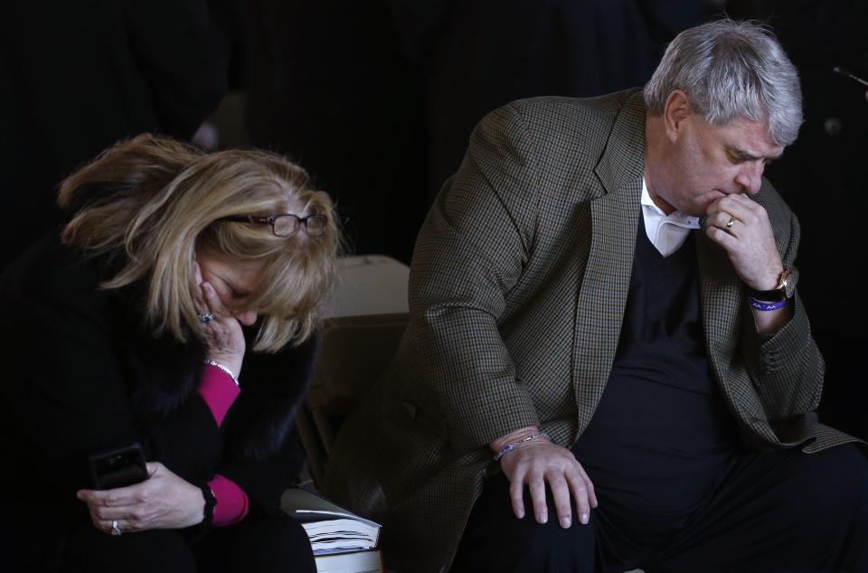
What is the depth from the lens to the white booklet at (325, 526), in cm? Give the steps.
Edge pixels: (281, 502), (375, 548)
Physical size across the view ≈ 20.0 cm
Size in pixels = √((375 - 281)² + (548 - 502)²) = 105 px
Focal length ≈ 2290 px
Depth = focal length · physical size / size in pixels = 2290 · 20.0 / 105 = 436.2 cm
